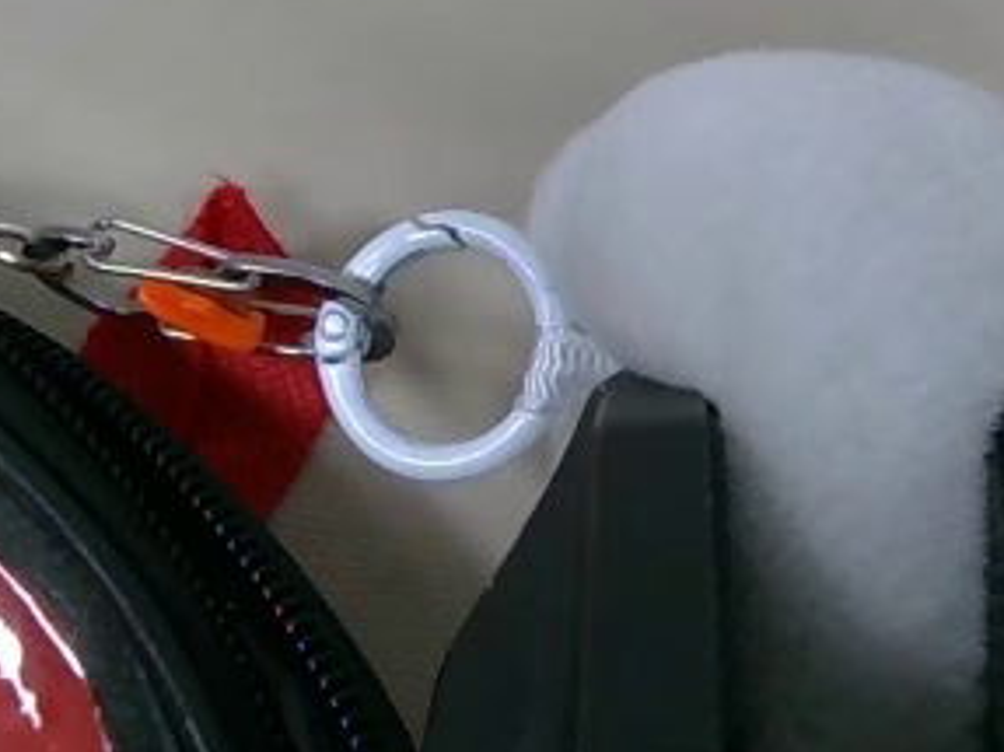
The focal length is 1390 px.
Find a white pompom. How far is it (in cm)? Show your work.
Position in the image: (809, 330)
Opposite edges: (753, 53), (978, 715)
Apparent size = √((978 - 753)² + (715 - 53)²) = 699 px
True size ≈ 4.1 cm
Distance from the camera = focal length × true size / apparent size = 1390 × 4.1 / 699 = 8.2 cm
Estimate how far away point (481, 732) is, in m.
0.062
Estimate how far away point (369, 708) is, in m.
0.114
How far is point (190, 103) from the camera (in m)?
0.143
